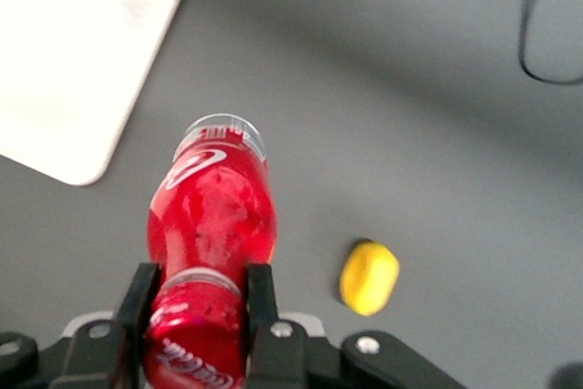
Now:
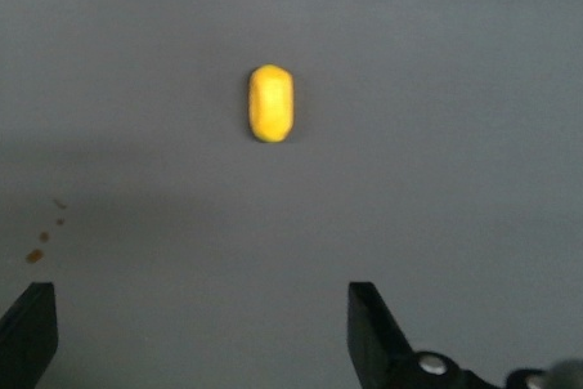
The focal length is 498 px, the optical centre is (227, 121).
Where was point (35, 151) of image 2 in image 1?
[135, 238]
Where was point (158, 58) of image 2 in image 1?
[284, 199]
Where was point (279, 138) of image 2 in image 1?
[367, 314]
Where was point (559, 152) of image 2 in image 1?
out of view
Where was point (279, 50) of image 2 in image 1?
[391, 232]
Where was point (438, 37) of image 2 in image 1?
[527, 271]
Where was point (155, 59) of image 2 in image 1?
[280, 199]
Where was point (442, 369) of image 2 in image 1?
on the gripper
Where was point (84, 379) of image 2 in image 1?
out of view
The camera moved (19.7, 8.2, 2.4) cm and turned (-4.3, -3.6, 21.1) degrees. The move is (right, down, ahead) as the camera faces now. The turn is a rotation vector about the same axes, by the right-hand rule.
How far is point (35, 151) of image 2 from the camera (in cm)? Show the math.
Same point in image 1: (135, 238)
Lens distortion: small
Without the rotation = (135, 238) rotated by (4.3, 3.6, -21.1) degrees = (208, 218)
Disparity in x = 208 - 35 = 173 px
Pixels from centre = 208 - 227 = -19 px
Depth = (focal length × move right - pixels from centre × move ahead) / disparity = (498 × 19.7 - (-19) × 2.4) / 173 = (9810.6 - (-45.6)) / 173 = 9856.2 / 173 = 57.0 cm
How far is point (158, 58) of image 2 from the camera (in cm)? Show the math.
Same point in image 1: (284, 199)
Lens distortion: small
Without the rotation = (284, 199) rotated by (4.3, 3.6, -21.1) degrees = (332, 131)
Disparity in x = 332 - 158 = 174 px
Pixels from centre = 332 - 227 = 105 px
Depth = (focal length × move right - pixels from centre × move ahead) / disparity = (498 × 19.7 - 105 × 2.4) / 174 = (9810.6 - 252) / 174 = 9558.6 / 174 = 54.9 cm
